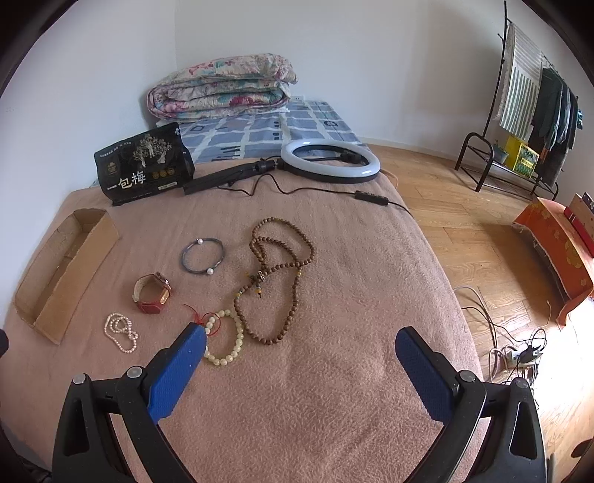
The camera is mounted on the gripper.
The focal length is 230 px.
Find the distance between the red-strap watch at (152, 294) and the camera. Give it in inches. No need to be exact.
11 inches, roughly.
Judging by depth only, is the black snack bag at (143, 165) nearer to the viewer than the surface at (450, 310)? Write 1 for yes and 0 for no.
0
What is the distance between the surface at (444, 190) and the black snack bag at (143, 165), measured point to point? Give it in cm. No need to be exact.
Roughly 150 centimeters in a straight line.
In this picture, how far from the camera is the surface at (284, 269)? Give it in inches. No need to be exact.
Estimated at 12 inches.
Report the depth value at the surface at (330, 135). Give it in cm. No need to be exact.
75 centimeters.
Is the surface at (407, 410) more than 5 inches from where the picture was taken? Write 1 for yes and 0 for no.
1
